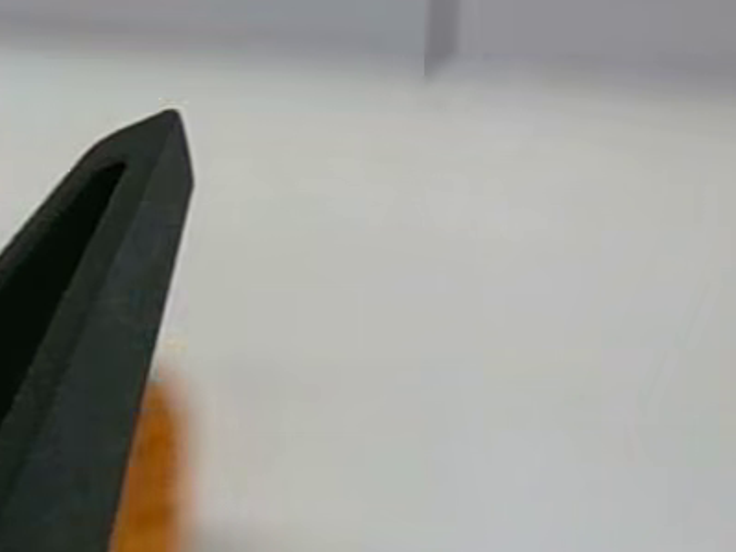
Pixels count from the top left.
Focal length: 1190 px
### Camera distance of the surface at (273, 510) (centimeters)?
about 39.8 centimeters

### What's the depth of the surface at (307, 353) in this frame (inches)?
about 17.4 inches

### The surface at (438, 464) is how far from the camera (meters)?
about 0.409 meters

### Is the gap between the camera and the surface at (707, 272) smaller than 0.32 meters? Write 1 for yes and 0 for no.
0

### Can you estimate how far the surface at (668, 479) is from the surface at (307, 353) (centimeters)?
about 13.6 centimeters

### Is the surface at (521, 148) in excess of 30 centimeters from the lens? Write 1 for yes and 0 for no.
1

